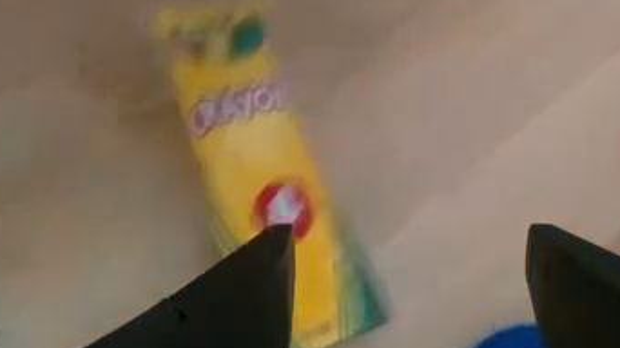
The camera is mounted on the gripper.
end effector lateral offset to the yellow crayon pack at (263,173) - Left 3.2 centimeters
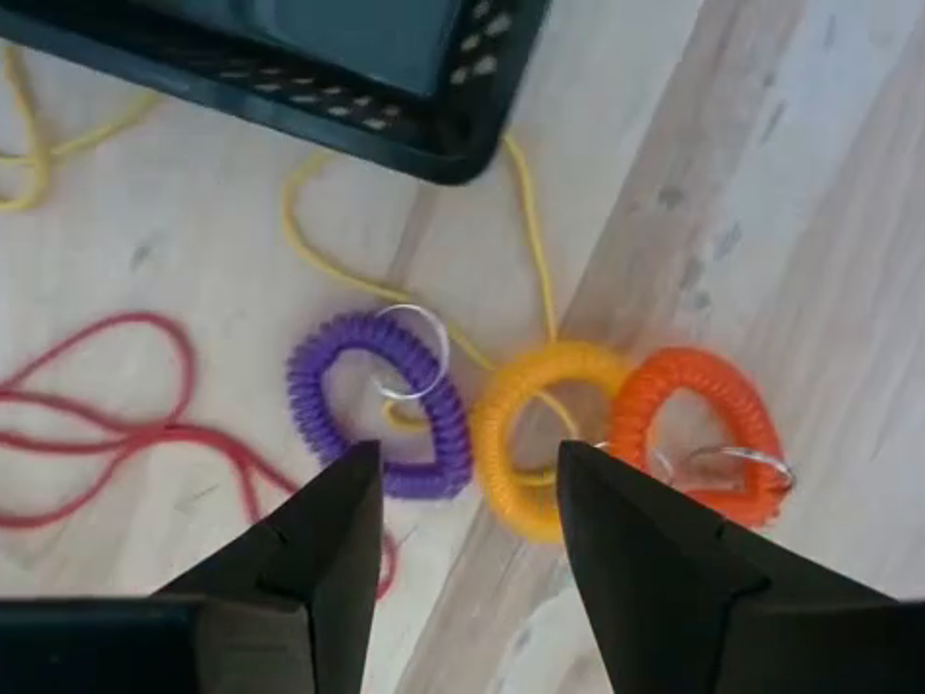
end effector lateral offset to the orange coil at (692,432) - Right 6.4 centimeters
